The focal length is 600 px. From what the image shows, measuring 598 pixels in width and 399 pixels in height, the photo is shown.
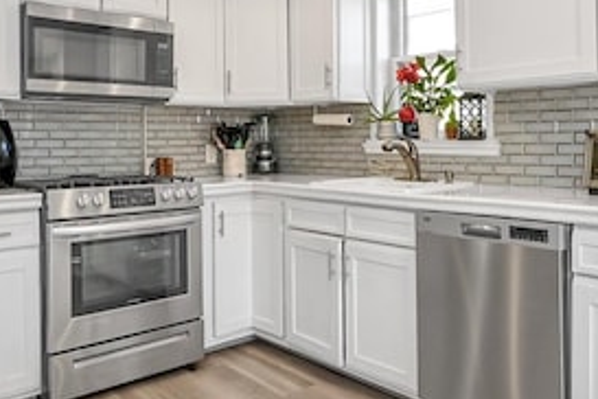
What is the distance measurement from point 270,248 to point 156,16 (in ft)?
4.96

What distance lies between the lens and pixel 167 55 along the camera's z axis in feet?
11.2

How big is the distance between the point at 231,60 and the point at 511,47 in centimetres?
184

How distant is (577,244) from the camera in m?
2.23

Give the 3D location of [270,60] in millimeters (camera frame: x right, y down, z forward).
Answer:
(-187, -918, 3867)

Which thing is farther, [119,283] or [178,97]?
[178,97]

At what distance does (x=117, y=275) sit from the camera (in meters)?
3.10

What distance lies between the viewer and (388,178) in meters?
3.61

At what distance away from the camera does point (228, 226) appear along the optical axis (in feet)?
11.7

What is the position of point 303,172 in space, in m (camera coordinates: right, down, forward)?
(0.03, -0.21, 4.31)

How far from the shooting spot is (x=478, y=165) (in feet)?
10.7

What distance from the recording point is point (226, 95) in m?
3.88

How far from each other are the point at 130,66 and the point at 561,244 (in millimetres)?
2359

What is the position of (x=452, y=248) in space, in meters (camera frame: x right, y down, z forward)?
(0.64, 0.20, 2.59)

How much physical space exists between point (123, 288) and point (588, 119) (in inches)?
94.3

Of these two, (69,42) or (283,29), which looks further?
(283,29)

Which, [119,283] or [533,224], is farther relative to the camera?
[119,283]

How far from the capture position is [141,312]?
10.4ft

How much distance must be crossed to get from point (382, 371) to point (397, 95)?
5.35 ft

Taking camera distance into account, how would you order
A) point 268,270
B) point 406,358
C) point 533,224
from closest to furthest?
point 533,224 → point 406,358 → point 268,270

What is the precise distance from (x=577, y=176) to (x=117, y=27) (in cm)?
247

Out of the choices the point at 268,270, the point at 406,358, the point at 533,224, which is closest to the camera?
the point at 533,224

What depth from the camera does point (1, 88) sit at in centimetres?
296
